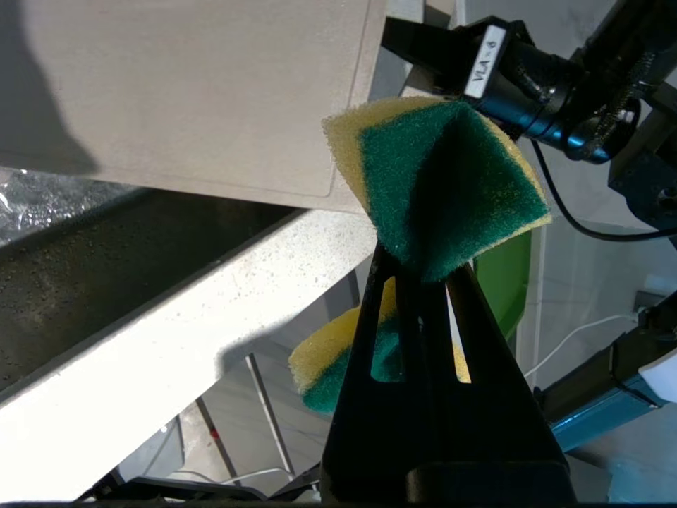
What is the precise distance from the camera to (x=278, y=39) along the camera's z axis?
0.31 metres

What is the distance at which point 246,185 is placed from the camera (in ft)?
1.09

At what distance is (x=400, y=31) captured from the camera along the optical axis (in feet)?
1.05

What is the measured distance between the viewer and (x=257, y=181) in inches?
13.15

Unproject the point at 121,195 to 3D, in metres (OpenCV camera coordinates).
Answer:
(-0.250, -0.067, 0.553)

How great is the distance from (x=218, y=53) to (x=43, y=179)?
0.944 ft

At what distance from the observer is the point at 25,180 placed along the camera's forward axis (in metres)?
0.47

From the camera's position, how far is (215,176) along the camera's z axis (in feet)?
1.07

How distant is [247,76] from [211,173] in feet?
0.23

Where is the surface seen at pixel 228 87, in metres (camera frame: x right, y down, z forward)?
(-0.072, -0.111, 0.313)

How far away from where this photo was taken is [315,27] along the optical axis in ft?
1.01

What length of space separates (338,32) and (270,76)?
0.05 meters

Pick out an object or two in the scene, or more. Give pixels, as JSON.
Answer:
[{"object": "board", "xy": [191, 92]}]

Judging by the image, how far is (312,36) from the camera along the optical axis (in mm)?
310
